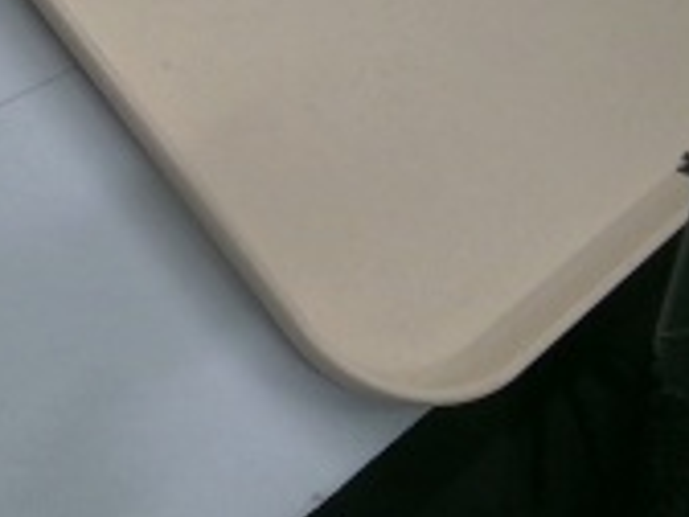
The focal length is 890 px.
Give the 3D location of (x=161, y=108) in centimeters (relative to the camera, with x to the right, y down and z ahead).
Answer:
(-4.1, -3.4, 19.6)

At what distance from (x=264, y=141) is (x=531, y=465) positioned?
132mm

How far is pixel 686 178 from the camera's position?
0.25m

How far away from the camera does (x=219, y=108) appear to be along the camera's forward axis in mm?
203

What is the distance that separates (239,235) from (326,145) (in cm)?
3.7

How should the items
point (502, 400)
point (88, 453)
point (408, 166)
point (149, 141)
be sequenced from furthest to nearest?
point (502, 400) > point (408, 166) > point (149, 141) > point (88, 453)

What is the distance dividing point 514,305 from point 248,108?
7.6cm

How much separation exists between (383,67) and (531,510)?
0.441 ft

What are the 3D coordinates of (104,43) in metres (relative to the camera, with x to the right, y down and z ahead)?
(-0.055, -0.049, 0.196)

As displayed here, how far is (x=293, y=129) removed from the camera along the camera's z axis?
209 millimetres

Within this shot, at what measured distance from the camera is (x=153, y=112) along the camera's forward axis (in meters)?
0.20

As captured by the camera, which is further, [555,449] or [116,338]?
[555,449]

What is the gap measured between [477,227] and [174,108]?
77 millimetres

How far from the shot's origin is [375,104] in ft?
0.73

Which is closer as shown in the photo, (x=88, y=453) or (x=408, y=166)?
(x=88, y=453)

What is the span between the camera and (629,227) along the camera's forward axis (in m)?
0.24

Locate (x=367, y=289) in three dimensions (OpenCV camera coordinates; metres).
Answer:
(0.004, 0.007, 0.201)

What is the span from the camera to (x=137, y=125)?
18.8 cm

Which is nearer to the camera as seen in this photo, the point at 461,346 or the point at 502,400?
the point at 461,346

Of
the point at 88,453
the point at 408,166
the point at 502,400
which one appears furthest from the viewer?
the point at 502,400

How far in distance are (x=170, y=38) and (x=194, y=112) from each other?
0.02m

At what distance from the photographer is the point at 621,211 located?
24.1cm

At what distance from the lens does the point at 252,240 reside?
0.19m
